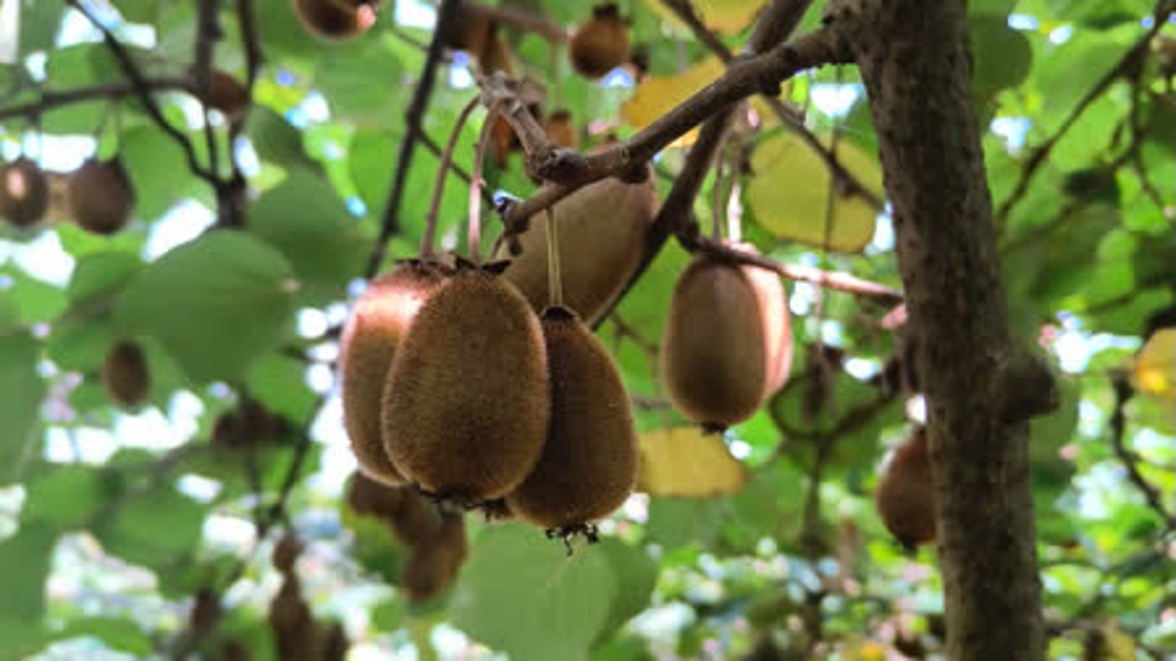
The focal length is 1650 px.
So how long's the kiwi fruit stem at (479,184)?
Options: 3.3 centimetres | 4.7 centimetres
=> 4.7 centimetres
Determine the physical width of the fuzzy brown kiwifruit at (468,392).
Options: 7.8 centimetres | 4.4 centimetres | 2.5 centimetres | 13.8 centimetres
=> 4.4 centimetres
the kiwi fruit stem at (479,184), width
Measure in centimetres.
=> 0.3 centimetres
